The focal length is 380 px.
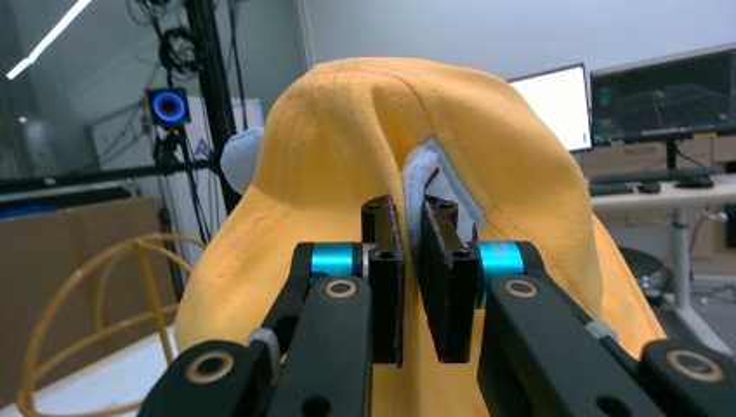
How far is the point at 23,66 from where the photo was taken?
6.727 ft

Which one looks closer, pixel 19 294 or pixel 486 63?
pixel 19 294

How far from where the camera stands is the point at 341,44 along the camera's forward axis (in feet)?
12.205

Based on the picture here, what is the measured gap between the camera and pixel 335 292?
0.225 feet

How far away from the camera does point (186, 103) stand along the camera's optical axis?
1.322 m

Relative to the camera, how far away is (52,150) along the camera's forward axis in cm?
213.5

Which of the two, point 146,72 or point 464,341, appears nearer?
point 464,341

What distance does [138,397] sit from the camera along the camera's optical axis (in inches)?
21.01

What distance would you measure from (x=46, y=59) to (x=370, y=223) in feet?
9.369

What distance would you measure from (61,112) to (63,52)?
13.79 inches

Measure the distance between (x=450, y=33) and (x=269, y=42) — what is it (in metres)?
1.636

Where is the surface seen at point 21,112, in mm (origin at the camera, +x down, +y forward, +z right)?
(-522, 2041, -1884)

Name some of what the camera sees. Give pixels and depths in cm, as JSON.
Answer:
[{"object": "orange cloth", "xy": [348, 157], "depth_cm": 13.3}]

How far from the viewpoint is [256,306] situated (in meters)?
0.119

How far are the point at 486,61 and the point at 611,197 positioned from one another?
1901 millimetres

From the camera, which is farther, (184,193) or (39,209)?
(184,193)

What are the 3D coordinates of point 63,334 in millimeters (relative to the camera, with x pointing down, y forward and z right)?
(513, 1519, -1235)

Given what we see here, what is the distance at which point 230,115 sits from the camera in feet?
5.057
